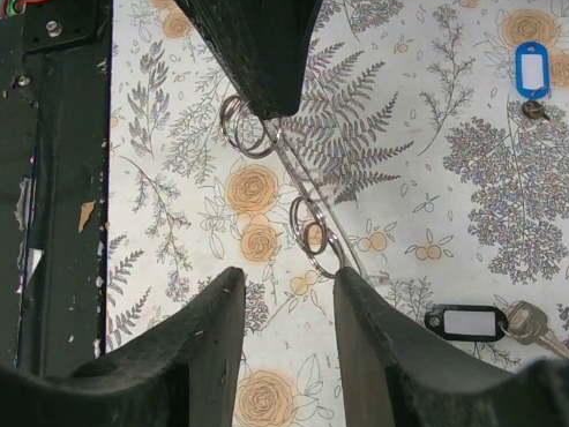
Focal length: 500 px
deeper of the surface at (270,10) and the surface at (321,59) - The surface at (321,59).
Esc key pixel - No Esc key in this image.
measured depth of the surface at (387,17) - 40 centimeters.
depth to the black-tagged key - 30 centimeters.
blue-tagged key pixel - (531,69)
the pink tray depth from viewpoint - Not in view.
